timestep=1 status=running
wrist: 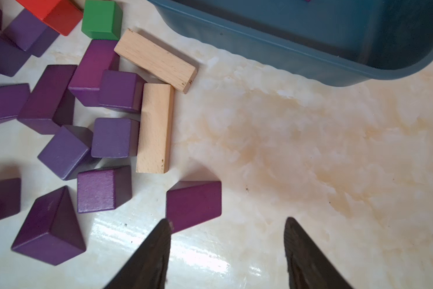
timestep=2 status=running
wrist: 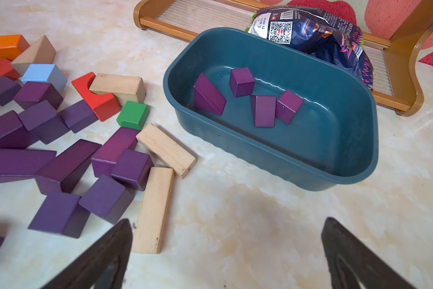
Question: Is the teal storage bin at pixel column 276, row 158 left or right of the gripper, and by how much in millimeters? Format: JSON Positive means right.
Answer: {"right_mm": 48}

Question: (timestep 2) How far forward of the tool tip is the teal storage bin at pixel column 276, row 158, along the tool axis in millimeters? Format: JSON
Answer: {"value_mm": 90}

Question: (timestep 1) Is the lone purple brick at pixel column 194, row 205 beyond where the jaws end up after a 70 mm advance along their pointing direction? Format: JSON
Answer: {"value": false}

